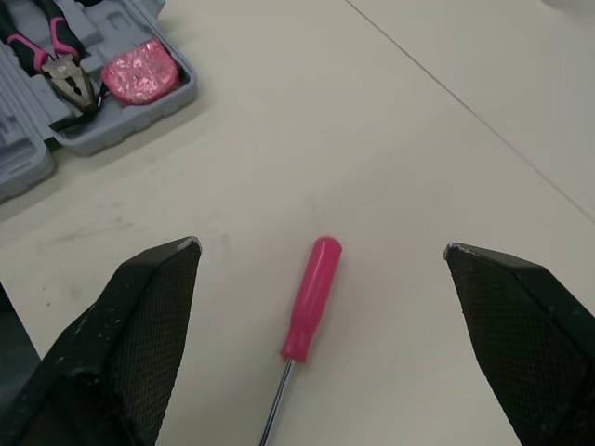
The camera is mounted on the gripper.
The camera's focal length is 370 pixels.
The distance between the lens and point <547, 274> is three inches.
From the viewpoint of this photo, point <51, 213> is ten inches away.
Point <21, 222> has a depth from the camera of ten inches.
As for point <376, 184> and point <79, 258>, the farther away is point <376, 184>.
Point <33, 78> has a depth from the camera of eleven inches.
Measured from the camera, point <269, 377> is nine inches away.
